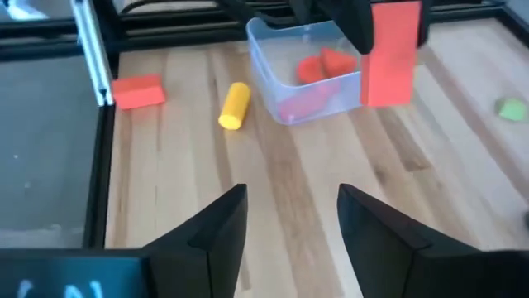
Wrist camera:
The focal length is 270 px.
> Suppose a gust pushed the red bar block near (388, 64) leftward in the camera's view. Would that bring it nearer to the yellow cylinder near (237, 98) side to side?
yes
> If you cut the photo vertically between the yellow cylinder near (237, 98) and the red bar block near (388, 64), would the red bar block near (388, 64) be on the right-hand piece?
yes
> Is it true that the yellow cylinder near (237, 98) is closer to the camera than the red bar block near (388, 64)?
no
